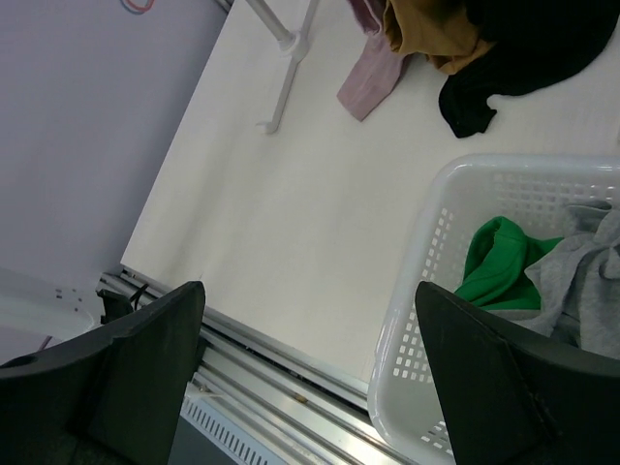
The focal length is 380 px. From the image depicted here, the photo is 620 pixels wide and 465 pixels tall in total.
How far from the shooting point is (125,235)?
883mm

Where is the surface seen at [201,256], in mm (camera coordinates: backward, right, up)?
(-685, -202, -35)

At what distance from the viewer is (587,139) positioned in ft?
1.291

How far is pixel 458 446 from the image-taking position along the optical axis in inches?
4.16

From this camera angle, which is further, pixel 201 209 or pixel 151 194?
pixel 151 194

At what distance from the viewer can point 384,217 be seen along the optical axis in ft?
1.645

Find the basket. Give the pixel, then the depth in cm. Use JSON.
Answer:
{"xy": [411, 259], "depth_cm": 34.8}

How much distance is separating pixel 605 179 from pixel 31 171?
882mm

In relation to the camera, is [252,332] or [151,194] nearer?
[252,332]

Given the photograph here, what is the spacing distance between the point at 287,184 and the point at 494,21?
35.5cm

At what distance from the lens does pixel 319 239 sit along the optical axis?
1.802ft

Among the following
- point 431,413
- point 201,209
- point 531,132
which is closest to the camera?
point 431,413

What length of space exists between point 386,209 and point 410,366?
21.9 cm

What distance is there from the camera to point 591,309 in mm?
242

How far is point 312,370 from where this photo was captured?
1.609 ft

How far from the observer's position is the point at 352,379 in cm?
45.5

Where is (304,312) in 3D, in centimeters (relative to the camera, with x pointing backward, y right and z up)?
(-52.4, -1.3, -10.4)

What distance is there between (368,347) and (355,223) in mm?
166

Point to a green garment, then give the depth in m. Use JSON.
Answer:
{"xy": [499, 262], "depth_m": 0.351}
